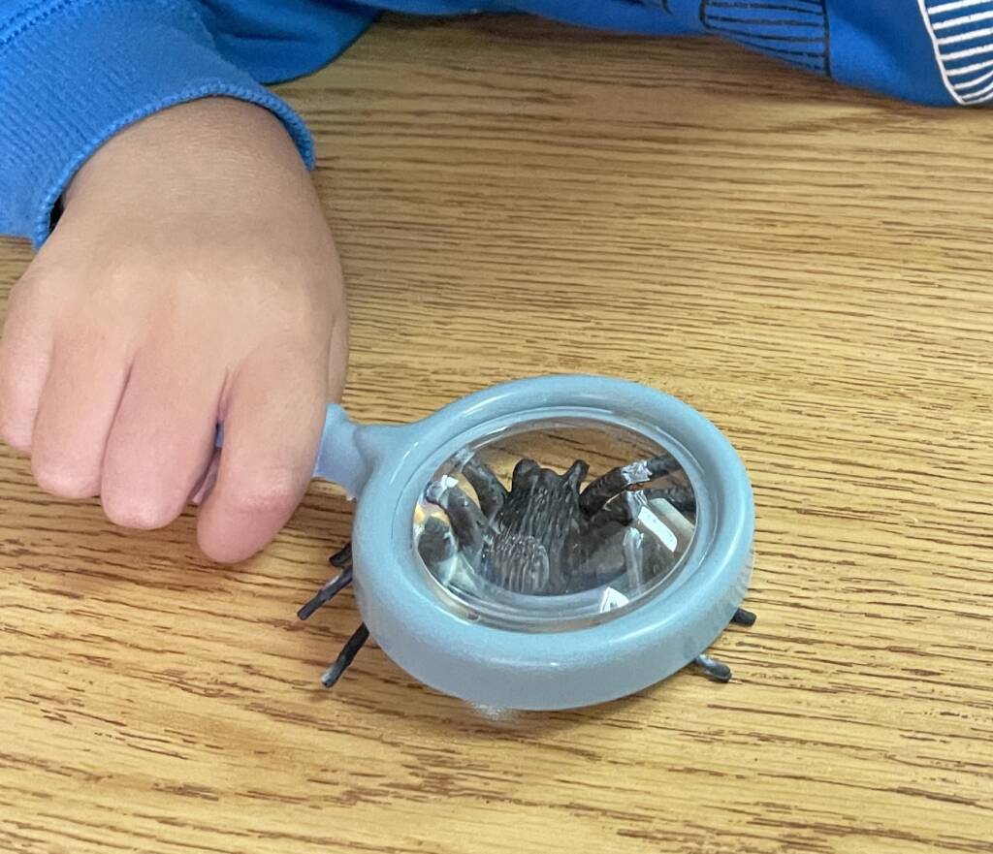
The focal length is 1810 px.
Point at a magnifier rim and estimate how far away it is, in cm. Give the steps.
Pixel: (546, 652)
Edge pixels: (356, 584), (749, 545)
Size in the image = √((749 − 356)² + (584 − 545)²) = 395 px
Actual size ≈ 6.7 cm
Depth = focal length × actual size / size in the image = 1810 × 6.7 / 395 = 30.7 cm
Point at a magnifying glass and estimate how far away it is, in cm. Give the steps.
Pixel: (541, 539)
Edge pixels: (335, 559), (752, 539)
Size in the image = √((752 − 335)² + (559 − 539)²) = 417 px
Actual size ≈ 7.4 cm
Depth = focal length × actual size / size in the image = 1810 × 7.4 / 417 = 32.1 cm
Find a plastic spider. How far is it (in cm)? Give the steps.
Pixel: (539, 533)
Edge pixels: (297, 613), (694, 510)
Size in the image = √((694 − 297)² + (613 − 510)²) = 410 px
Actual size ≈ 7.4 cm
Depth = focal length × actual size / size in the image = 1810 × 7.4 / 410 = 32.7 cm
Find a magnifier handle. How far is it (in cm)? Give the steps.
Pixel: (336, 453)
Edge pixels: (218, 425), (369, 464)
Size in the image = √((369 − 218)² + (464 − 425)²) = 156 px
Actual size ≈ 3.0 cm
Depth = focal length × actual size / size in the image = 1810 × 3.0 / 156 = 34.8 cm
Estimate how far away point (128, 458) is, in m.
0.346
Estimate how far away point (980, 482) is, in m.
0.347
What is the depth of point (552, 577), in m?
0.319
